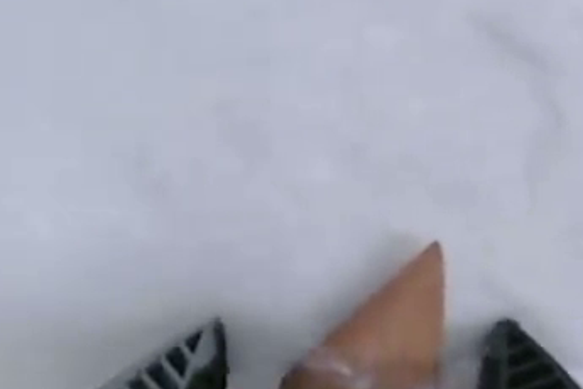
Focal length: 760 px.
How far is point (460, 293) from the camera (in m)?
0.115
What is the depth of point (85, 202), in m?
0.107
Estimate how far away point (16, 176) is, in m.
0.105
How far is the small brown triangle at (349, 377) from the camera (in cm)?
11.9
